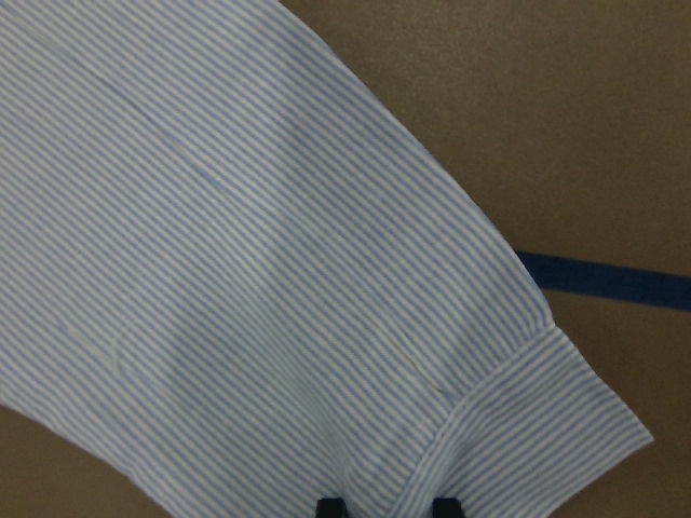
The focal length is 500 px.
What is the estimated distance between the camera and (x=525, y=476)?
0.461 ft

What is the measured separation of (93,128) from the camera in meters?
0.146

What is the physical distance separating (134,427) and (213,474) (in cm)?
2.7

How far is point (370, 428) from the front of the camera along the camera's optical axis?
14.1 centimetres

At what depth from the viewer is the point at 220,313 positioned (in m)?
0.147

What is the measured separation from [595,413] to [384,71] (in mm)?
115

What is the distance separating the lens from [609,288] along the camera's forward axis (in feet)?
0.473

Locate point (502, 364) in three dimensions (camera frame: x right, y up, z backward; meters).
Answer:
(0.044, -0.030, -0.140)

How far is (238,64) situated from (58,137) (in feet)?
0.189

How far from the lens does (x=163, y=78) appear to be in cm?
14.3

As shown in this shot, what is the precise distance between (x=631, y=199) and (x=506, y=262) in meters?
0.042

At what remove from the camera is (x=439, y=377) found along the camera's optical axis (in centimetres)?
14.0

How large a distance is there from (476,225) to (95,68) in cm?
11.9

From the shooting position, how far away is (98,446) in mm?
149

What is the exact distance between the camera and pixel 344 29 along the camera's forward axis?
0.148 m

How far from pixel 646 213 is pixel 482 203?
0.154 ft

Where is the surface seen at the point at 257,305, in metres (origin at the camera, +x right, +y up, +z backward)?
(-0.026, -0.014, -0.145)

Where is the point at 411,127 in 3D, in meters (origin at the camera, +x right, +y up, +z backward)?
(0.019, 0.038, -0.147)
